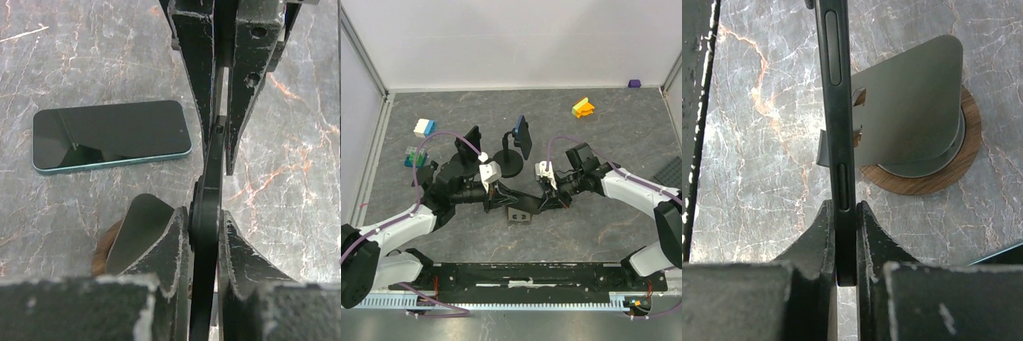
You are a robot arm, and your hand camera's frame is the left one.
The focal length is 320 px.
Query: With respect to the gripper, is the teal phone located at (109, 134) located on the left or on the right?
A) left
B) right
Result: A) left
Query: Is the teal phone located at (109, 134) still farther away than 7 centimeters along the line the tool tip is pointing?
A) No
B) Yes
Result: B) Yes
